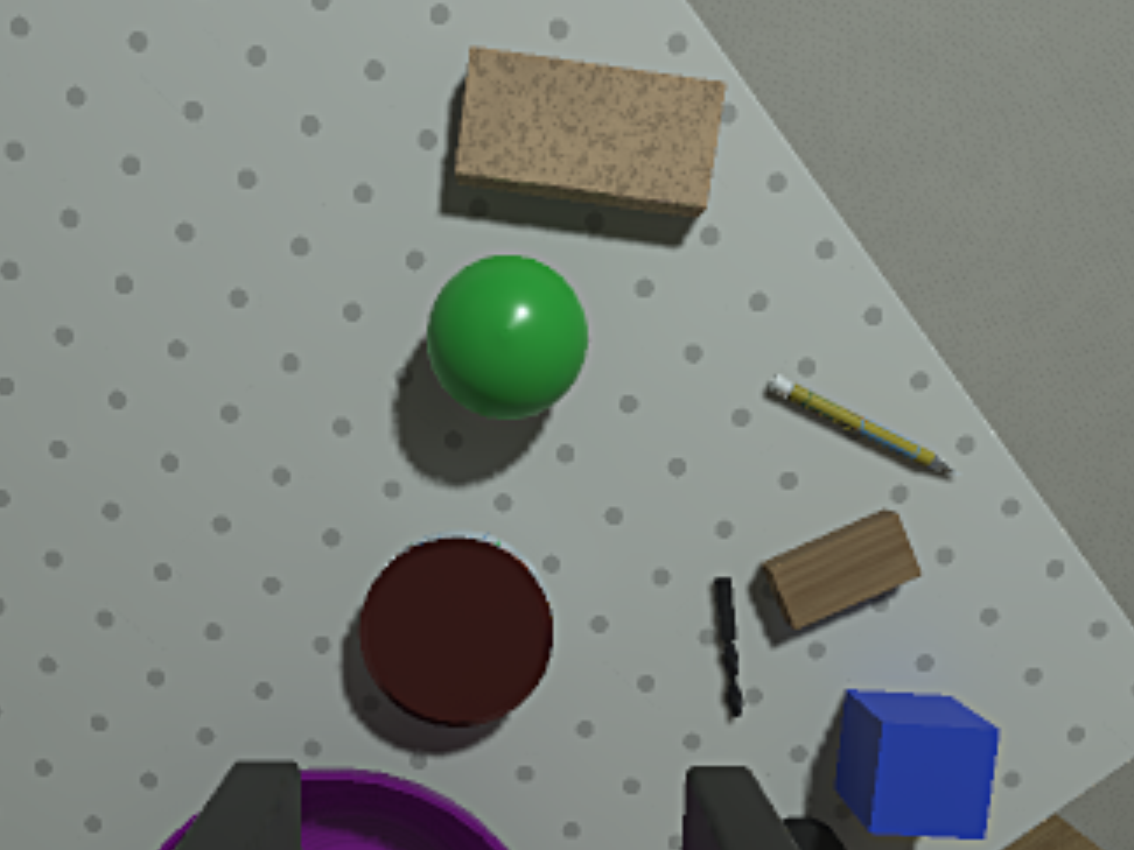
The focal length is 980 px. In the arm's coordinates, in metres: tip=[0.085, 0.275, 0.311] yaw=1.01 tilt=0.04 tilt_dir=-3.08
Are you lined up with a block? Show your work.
Block: at (841, 568)
Where the gripper would land: (520, 517)
Error right in the image ≈ 0.142 m
Error up in the image ≈ -0.018 m
Image right, in the arm's axes = (cos(yaw), sin(yaw)) = (cos(1.01), sin(1.01)) = (0.532, 0.847)
Image up, in the arm's axes = (-sin(yaw), cos(yaw)) = (-0.847, 0.532)
Move = error right × image right + error up × image up = 0.142 × (0.532, 0.847) + (-0.018) × (-0.847, 0.532) = (0.091, 0.111) m
Target = tip + move = (0.085, 0.275) + (0.091, 0.111) = (0.176, 0.386) m
Length of the move = √(0.091² + 0.111²) = 0.144 m
Lined up (within 0.02 m)? 0.144 ≥ 0.02, so no
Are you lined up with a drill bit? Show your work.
Drill bit: at (729, 634)
Where the gripper would land: (520, 517)
Error right in the image ≈ 0.097 m
Error up in the image ≈ -0.051 m
Image right, in the arm's axes = (cos(yaw), sin(yaw)) = (cos(1.01), sin(1.01)) = (0.532, 0.847)
Image up, in the arm's axes = (-sin(yaw), cos(yaw)) = (-0.847, 0.532)
Move = error right × image right + error up × image up = 0.097 × (0.532, 0.847) + (-0.051) × (-0.847, 0.532) = (0.095, 0.055) m
Target = tip + move = (0.085, 0.275) + (0.095, 0.055) = (0.180, 0.330) m
Length of the move = √(0.095² + 0.055²) = 0.110 m
Lined up (within 0.02 m)? 0.110 ≥ 0.02, so no
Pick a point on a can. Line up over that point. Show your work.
Can: at (456, 627)
Where the gripper would land: (520, 517)
Error right in the image ≈ -0.026 m
Error up in the image ≈ -0.045 m
Image right, in the arm's axes = (cos(yaw), sin(yaw)) = (cos(1.01), sin(1.01)) = (0.532, 0.847)
Image up, in the arm's axes = (-sin(yaw), cos(yaw)) = (-0.847, 0.532)
Move = error right × image right + error up × image up = -0.026 × (0.532, 0.847) + (-0.045) × (-0.847, 0.532) = (0.024, -0.046) m
Target = tip + move = (0.085, 0.275) + (0.024, -0.046) = (0.109, 0.229) m
Length of the move = √(0.024² + (-0.046)²) = 0.052 m
Lined up already (within 0.02 m)? 0.052 ≥ 0.02, so no
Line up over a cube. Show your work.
Cube: at (915, 764)
Where the gripper would land: (520, 517)
Error right in the image ≈ 0.169 m
Error up in the image ≈ -0.097 m
Image right, in the arm's axes = (cos(yaw), sin(yaw)) = (cos(1.01), sin(1.01)) = (0.532, 0.847)
Image up, in the arm's axes = (-sin(yaw), cos(yaw)) = (-0.847, 0.532)
Move = error right × image right + error up × image up = 0.169 × (0.532, 0.847) + (-0.097) × (-0.847, 0.532) = (0.172, 0.092) m
Target = tip + move = (0.085, 0.275) + (0.172, 0.092) = (0.257, 0.367) m
Length of the move = √(0.172² + 0.092²) = 0.195 m
Lined up already (within 0.02 m)? 0.195 ≥ 0.02, so no
